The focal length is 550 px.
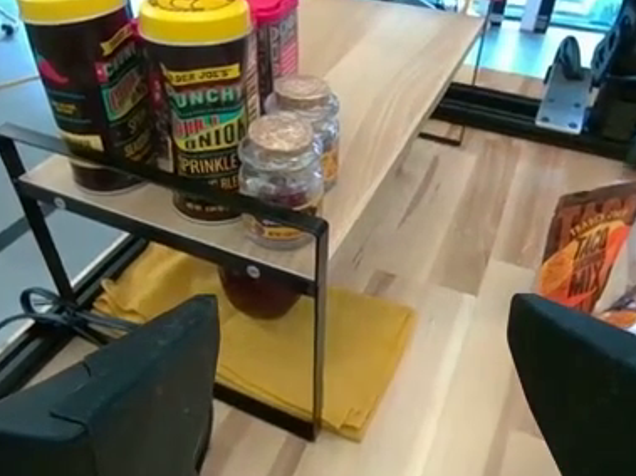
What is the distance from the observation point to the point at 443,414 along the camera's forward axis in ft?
1.22

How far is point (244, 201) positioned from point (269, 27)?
113 mm

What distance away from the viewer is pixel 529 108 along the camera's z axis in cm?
67.1

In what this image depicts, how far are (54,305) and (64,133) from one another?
0.17 metres

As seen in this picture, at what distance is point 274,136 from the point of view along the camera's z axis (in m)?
0.25

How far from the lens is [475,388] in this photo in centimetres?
38.9

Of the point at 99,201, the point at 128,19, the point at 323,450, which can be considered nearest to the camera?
the point at 128,19

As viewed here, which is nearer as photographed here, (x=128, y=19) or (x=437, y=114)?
(x=128, y=19)

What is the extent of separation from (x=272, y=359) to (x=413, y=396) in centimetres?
10.3

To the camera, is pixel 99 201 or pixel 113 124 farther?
pixel 99 201

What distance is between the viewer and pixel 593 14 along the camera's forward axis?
2.93 m

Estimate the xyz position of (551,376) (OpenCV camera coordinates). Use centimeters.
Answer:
(3.9, 2.3, 9.1)

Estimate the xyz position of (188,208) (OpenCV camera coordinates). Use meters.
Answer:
(-0.071, -0.016, 0.295)

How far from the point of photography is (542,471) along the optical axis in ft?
1.13

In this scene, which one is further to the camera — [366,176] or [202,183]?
[366,176]

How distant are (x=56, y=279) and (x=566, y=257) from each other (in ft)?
1.18

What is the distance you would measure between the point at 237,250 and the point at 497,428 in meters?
0.22

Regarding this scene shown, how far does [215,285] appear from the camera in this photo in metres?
0.44

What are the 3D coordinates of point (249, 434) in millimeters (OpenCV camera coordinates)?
(-46, 130, 358)

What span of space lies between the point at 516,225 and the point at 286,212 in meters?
0.34

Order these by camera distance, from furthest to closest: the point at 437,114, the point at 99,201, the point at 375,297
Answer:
the point at 437,114
the point at 375,297
the point at 99,201

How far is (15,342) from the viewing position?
0.39m

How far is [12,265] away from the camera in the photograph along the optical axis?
1571 millimetres
